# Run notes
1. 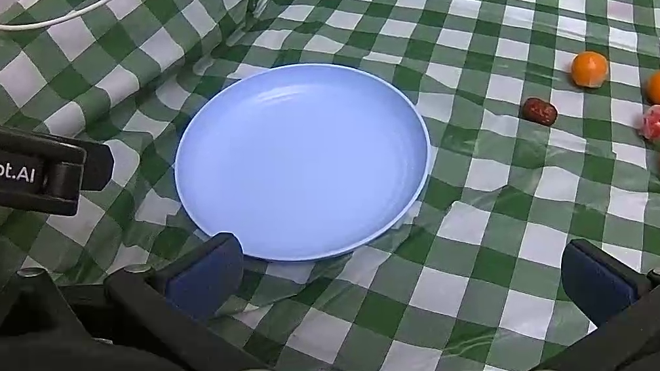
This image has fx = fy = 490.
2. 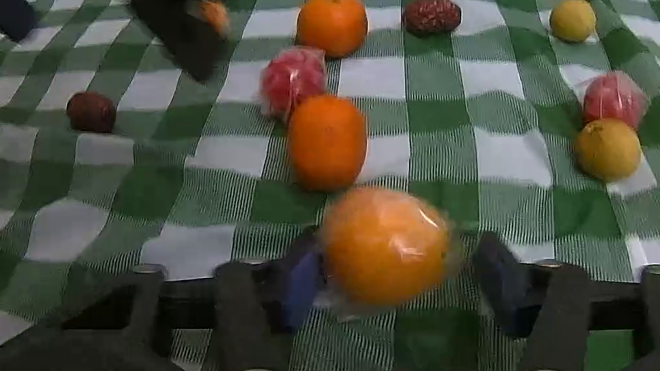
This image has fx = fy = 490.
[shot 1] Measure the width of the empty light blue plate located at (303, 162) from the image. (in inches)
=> 7.8
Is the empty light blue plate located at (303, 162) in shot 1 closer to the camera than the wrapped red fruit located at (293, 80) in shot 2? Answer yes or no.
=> No
